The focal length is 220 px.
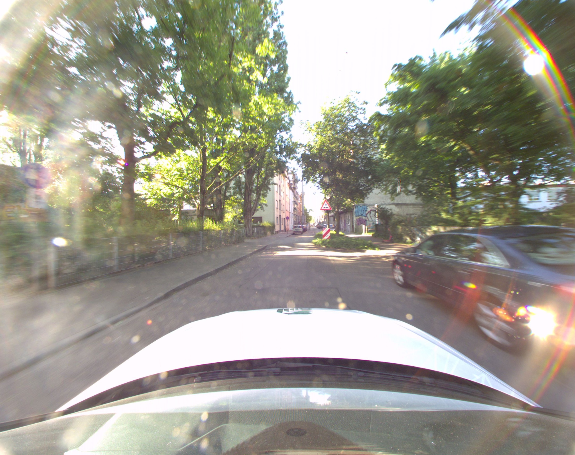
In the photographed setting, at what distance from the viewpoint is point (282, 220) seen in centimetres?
4214

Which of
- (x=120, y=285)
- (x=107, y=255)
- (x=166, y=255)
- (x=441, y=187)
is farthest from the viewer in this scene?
(x=441, y=187)

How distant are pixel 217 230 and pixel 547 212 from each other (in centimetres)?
1548

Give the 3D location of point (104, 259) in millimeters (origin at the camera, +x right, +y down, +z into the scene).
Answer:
(-5404, 940, 6204)

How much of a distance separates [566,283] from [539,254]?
70cm

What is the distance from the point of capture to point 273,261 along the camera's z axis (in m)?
9.51

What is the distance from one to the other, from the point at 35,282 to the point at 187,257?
4.75 metres

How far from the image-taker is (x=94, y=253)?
586cm

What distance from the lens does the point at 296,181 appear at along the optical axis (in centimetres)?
1856

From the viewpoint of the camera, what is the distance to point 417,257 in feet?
14.4

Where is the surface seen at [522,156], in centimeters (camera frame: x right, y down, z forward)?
(847, -252, 789)

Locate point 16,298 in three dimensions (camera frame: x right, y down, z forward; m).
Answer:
(-5.76, 1.50, 4.51)

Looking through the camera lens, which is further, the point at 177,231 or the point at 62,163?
the point at 177,231

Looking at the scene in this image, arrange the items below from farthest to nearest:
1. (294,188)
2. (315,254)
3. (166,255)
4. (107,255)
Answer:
(294,188) > (315,254) > (166,255) > (107,255)

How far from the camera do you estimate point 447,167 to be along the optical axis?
12021 mm

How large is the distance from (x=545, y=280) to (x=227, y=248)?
44.5 ft

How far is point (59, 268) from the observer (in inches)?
223

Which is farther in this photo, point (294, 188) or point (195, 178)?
point (294, 188)

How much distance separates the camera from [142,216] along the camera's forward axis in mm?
25423

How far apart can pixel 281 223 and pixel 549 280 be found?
39477 mm

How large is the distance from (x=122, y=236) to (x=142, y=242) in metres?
0.74

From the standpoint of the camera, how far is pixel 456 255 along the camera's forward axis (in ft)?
11.8

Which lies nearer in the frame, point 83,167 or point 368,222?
point 83,167
